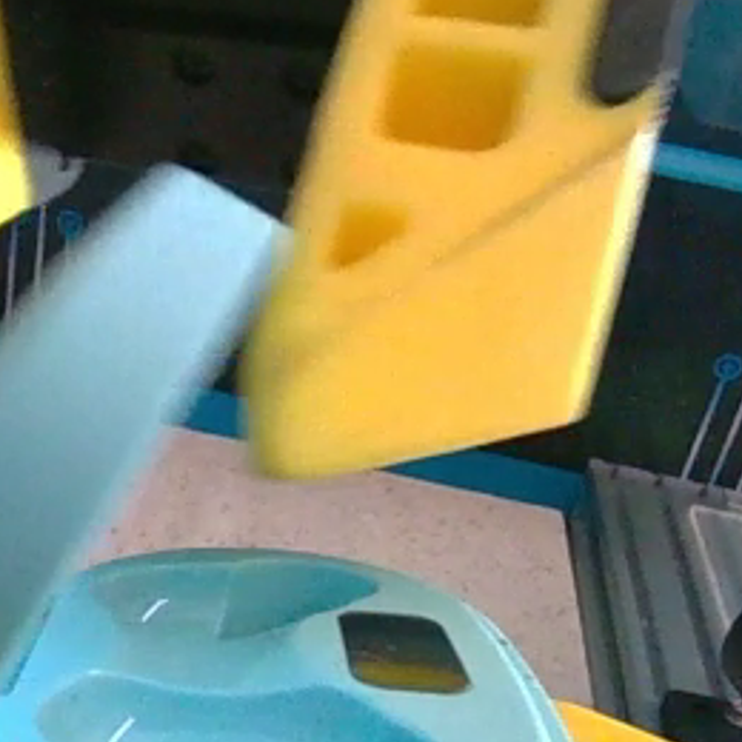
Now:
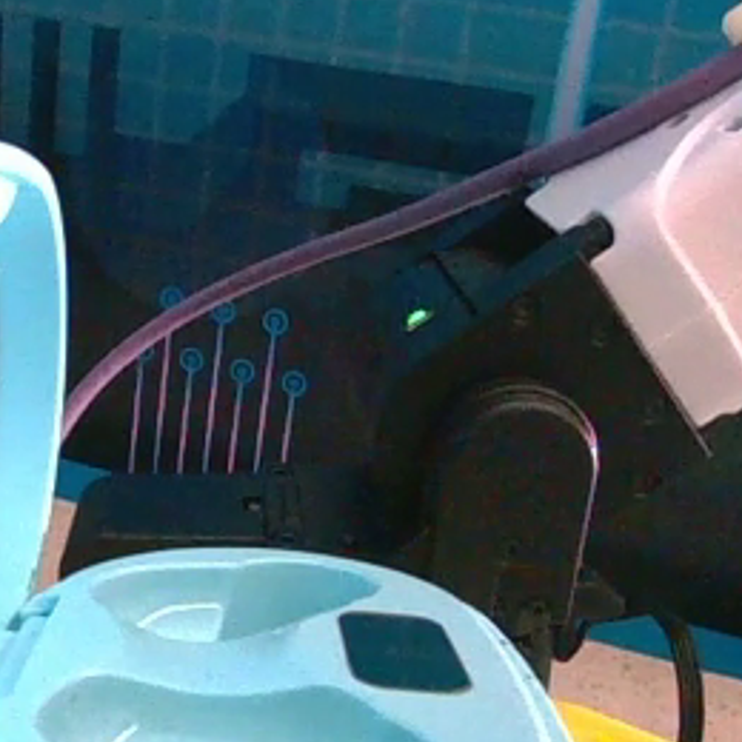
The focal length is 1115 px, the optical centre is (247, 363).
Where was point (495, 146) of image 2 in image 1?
out of view
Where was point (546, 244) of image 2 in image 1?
moved
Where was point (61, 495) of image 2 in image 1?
out of view
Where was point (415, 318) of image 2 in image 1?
moved
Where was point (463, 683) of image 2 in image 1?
on the gripper
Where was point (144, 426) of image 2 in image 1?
out of view
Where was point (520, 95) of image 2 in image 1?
out of view
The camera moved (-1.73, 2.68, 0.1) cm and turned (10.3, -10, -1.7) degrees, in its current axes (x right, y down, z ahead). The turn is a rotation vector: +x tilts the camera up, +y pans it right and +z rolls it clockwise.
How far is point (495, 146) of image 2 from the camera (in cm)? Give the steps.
Same point in image 1: out of view, so can't triangulate
Depth ≈ 64.6 cm
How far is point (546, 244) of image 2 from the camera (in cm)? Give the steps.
Same point in image 1: it moved, so can't triangulate
Depth ≈ 24.2 cm
